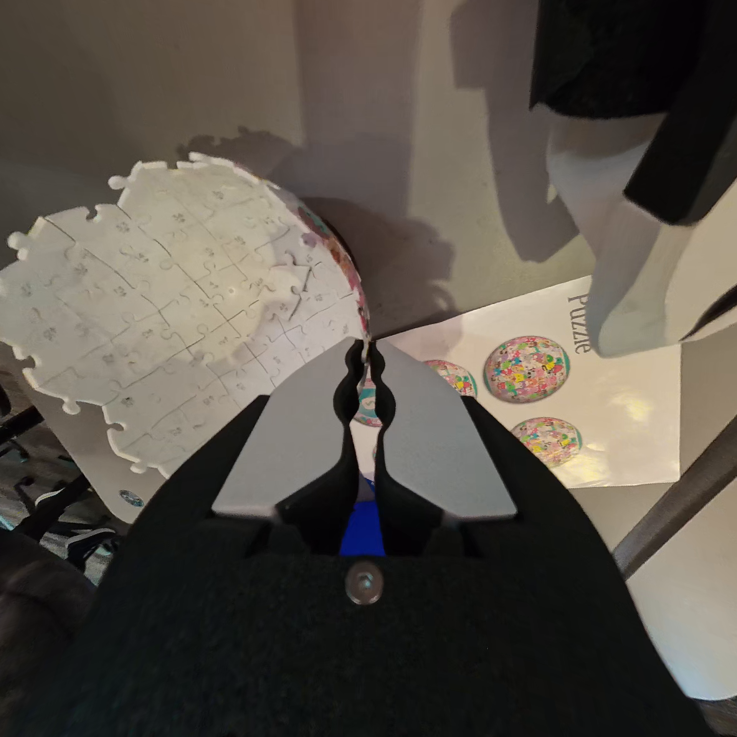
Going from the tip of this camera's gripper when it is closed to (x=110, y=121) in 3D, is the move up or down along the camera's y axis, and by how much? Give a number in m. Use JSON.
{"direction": "up", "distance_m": 0.121}

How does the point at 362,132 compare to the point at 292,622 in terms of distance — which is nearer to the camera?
the point at 292,622

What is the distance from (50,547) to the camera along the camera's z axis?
2523mm

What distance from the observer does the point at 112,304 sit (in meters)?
0.146

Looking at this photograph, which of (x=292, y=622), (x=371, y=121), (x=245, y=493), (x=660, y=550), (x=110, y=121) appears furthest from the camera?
(x=660, y=550)

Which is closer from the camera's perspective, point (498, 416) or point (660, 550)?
point (498, 416)

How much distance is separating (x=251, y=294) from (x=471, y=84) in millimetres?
144

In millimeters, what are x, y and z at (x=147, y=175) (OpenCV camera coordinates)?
(-83, -73, 117)

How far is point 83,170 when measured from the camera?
18.2 cm

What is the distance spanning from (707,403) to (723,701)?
265.1 cm

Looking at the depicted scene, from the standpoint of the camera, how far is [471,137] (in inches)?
5.17

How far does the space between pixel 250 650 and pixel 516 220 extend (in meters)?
0.169

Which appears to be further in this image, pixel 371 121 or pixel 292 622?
pixel 371 121

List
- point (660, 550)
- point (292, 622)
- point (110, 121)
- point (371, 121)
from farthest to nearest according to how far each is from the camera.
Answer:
point (660, 550)
point (110, 121)
point (371, 121)
point (292, 622)

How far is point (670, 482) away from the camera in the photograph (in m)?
0.195

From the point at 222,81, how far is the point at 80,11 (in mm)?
71

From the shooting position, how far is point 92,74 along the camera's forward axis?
0.503 feet

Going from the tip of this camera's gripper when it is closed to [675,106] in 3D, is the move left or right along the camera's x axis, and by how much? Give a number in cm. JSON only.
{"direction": "right", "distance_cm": 4.7}

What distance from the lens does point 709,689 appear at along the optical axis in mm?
307

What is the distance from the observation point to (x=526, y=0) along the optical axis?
0.108m

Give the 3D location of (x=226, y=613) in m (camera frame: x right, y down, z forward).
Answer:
(-0.021, 0.036, 0.045)

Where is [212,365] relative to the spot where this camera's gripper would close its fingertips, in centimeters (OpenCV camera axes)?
(-9.3, 0.8, 4.2)

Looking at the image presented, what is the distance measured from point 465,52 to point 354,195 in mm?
67

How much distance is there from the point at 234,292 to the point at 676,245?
186 millimetres

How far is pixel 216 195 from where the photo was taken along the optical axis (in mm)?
134

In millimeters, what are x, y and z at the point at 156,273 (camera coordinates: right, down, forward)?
(-107, -48, 156)

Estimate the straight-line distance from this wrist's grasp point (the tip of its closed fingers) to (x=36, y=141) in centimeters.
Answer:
23.0
